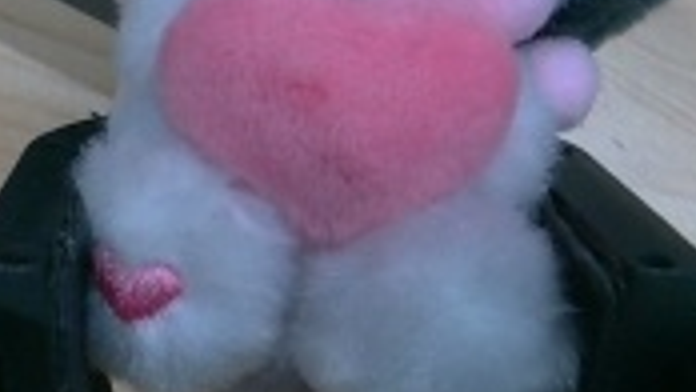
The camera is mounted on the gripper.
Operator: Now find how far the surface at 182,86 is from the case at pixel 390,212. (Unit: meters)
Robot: The camera can't see the case from here.
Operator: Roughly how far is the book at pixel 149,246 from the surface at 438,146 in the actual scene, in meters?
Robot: I can't see the book here.
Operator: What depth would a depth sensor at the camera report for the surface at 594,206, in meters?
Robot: around 0.089 m
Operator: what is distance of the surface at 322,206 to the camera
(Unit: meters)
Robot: around 0.065 m
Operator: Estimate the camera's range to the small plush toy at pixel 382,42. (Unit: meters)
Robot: around 0.063 m
